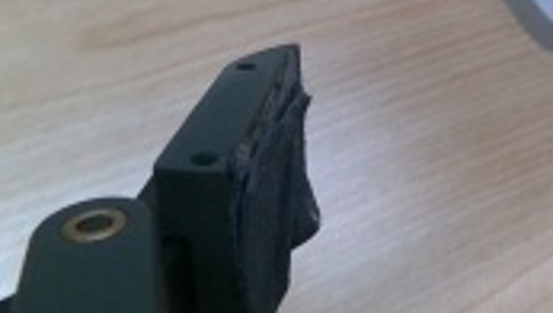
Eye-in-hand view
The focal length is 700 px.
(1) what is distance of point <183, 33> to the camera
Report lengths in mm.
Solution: 184 millimeters
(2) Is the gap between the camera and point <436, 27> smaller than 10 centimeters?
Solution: no
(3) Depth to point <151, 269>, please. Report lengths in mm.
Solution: 67 millimeters
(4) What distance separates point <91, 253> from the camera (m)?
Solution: 0.070 meters
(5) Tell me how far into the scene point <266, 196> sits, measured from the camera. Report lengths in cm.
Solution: 8.5 centimeters
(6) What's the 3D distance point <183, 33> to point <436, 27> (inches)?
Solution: 2.7 inches
